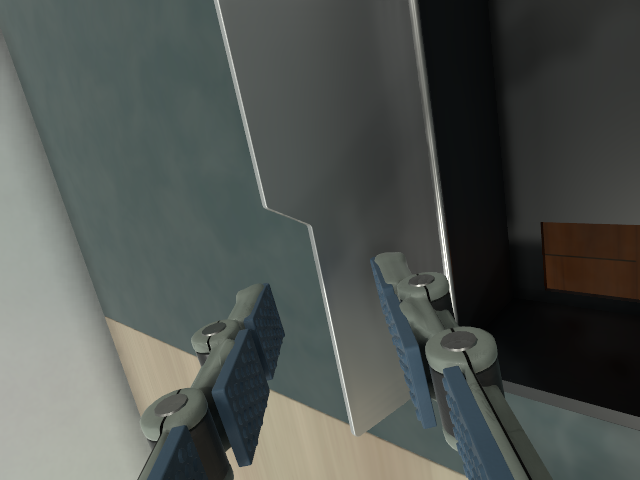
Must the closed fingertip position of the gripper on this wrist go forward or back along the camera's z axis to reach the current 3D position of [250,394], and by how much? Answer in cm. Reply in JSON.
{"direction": "back", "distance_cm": 3.4}

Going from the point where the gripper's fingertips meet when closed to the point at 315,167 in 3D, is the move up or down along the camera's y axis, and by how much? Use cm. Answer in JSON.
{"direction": "up", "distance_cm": 5.6}

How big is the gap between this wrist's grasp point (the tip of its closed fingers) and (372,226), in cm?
5.0

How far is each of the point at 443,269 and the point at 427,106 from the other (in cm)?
7.8

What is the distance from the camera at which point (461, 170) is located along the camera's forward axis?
246 millimetres

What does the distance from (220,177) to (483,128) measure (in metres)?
0.183

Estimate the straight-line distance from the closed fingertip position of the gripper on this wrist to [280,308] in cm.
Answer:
18.0

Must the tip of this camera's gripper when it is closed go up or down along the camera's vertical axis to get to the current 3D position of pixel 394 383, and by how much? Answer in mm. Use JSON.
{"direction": "down", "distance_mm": 38}

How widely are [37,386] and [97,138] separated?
35.2 cm

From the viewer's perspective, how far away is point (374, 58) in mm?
188

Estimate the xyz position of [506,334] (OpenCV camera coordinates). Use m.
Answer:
(0.107, 0.054, 0.266)

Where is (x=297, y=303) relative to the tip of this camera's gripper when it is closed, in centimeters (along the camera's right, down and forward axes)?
(-1.8, 1.6, 15.9)

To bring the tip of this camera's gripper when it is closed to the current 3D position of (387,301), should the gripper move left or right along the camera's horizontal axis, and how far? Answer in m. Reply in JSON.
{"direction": "right", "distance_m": 0.018}

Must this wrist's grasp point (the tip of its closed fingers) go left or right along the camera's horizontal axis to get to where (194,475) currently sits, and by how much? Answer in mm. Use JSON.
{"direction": "left", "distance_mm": 30}

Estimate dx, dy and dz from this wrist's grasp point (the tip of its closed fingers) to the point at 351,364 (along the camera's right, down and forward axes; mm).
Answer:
(11, 25, 32)

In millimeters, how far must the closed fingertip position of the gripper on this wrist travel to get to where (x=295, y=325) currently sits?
174

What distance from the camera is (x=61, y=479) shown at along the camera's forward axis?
628mm

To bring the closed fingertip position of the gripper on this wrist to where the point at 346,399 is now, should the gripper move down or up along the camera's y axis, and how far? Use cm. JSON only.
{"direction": "down", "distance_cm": 4.0}

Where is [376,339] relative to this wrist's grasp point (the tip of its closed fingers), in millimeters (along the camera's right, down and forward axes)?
(23, 15, 39)

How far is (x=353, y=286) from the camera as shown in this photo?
19.5cm
